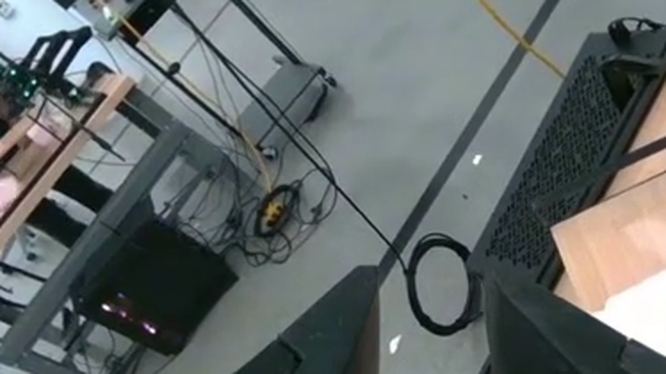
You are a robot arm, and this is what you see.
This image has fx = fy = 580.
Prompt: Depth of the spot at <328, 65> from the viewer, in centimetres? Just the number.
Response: 320.9

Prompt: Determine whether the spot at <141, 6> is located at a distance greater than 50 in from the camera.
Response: Yep.

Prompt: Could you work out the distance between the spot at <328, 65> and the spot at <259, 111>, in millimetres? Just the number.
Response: 459

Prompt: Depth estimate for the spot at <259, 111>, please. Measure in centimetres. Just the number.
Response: 317.4

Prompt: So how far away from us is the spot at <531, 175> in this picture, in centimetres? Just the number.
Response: 103.5

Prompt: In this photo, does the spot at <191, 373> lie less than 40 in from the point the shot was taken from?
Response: Nope.

